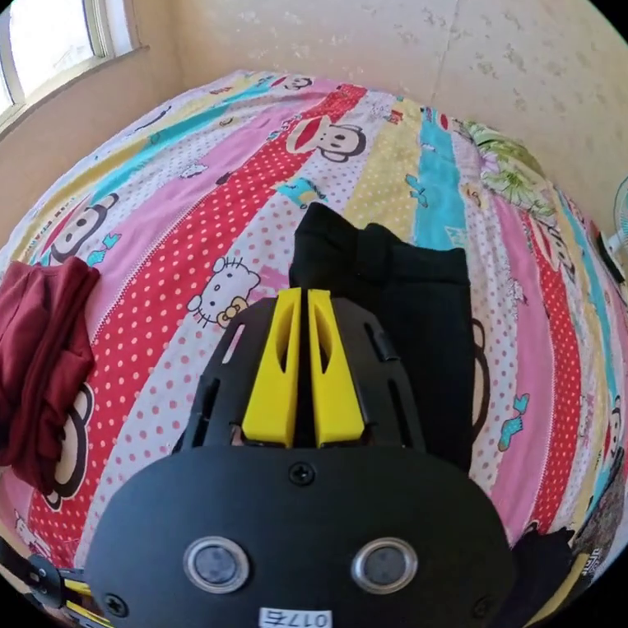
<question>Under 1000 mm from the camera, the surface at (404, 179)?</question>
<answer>yes</answer>
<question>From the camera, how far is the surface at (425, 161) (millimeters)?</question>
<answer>approx. 516 mm</answer>
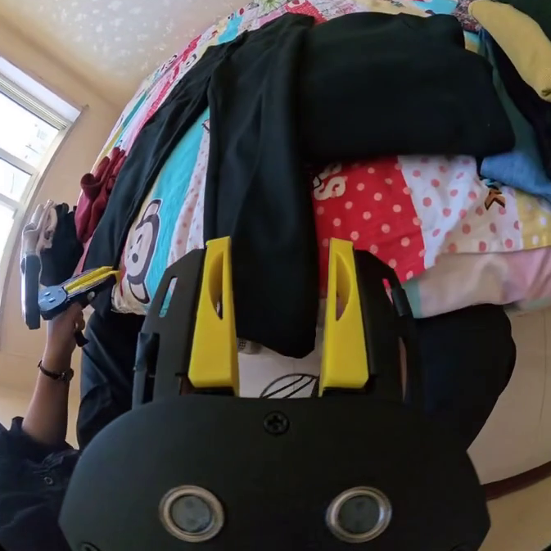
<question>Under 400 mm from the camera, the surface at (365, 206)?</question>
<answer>yes</answer>
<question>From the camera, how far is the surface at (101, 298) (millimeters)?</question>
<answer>approx. 547 mm</answer>
